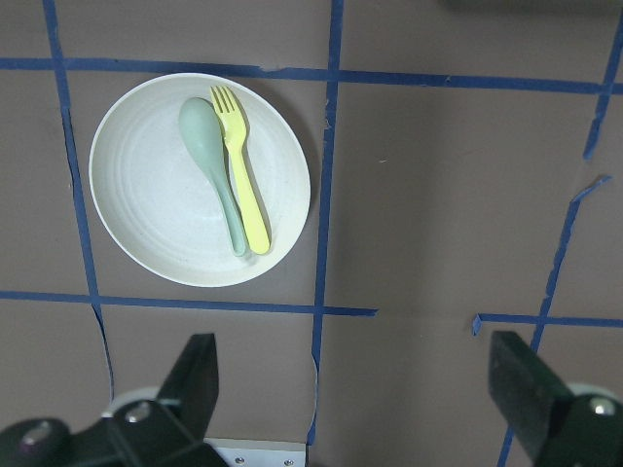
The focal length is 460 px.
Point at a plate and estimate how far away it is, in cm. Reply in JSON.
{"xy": [157, 203], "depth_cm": 44.0}
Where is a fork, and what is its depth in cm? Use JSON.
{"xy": [228, 111], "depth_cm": 39.7}
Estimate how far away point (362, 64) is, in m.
0.393
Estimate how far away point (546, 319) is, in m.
0.487
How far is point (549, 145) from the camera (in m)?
0.417
